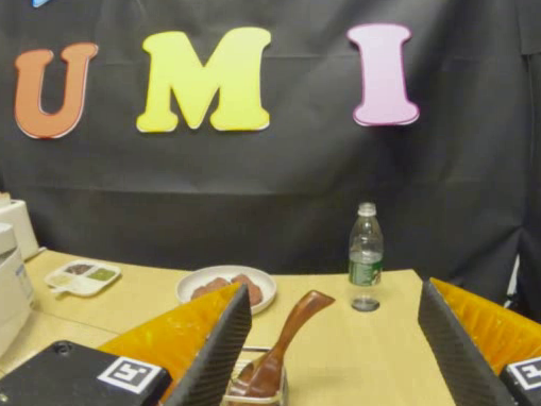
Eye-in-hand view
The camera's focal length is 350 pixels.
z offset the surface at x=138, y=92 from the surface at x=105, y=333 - 30.9 cm
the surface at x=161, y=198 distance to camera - 87.8 cm
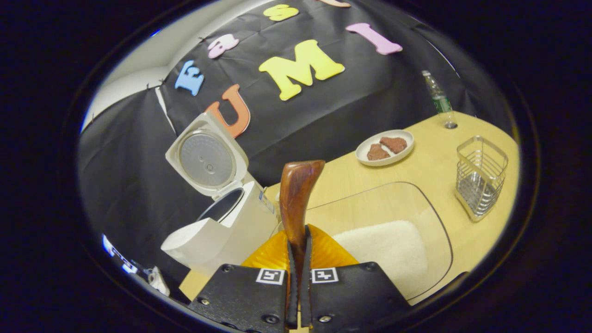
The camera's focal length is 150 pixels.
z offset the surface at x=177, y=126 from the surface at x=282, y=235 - 67.0 cm
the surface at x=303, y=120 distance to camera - 66.3 cm
